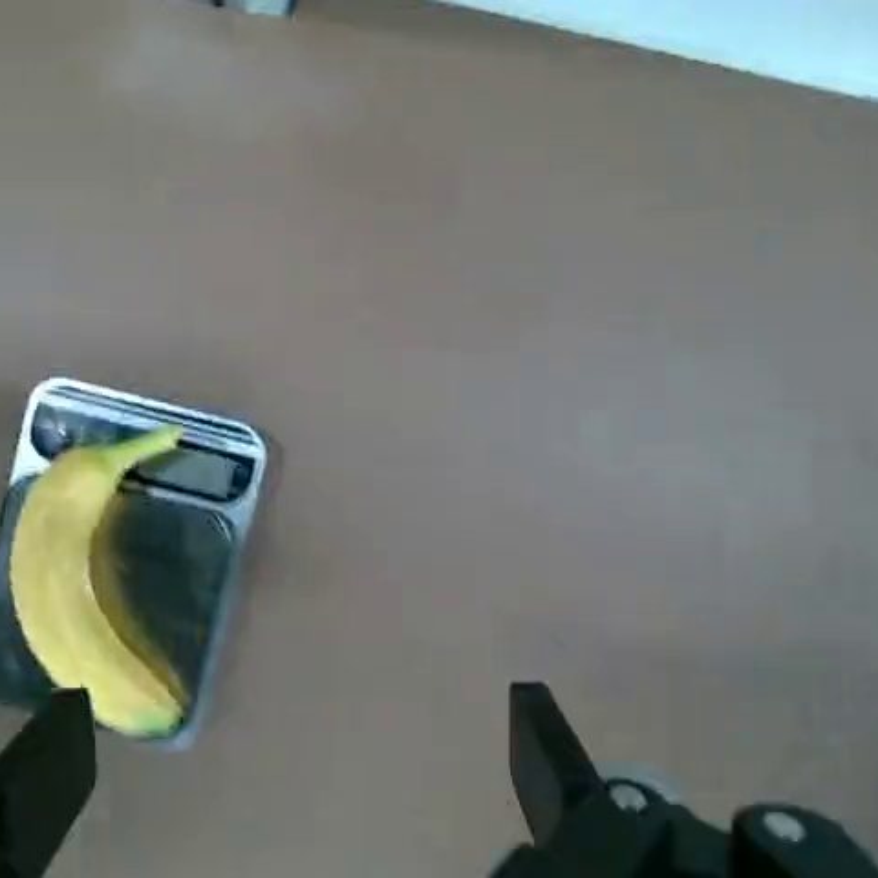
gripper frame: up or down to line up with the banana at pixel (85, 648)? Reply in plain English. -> In the gripper's own frame, the vertical direction toward the banana at pixel (85, 648) is down.
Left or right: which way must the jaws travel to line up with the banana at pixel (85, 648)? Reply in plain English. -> With respect to the fingers, the banana at pixel (85, 648) is located on the left.
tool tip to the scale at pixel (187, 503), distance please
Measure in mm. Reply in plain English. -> The gap from the gripper tips to the scale is around 273 mm.
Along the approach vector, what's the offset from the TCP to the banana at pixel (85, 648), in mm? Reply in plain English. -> The forward distance from the fingertips along the tool axis to the banana at pixel (85, 648) is 216 mm.
